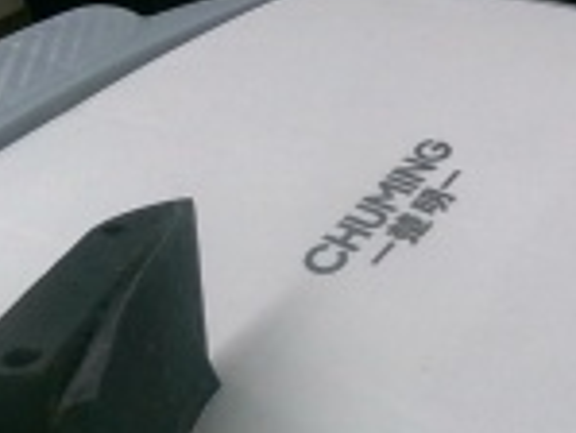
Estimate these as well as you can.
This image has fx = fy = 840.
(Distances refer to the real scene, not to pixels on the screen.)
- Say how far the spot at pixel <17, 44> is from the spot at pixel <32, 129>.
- 1.0 in
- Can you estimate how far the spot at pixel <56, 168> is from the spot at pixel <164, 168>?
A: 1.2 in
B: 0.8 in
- B
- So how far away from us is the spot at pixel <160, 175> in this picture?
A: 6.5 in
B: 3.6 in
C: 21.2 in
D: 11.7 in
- A
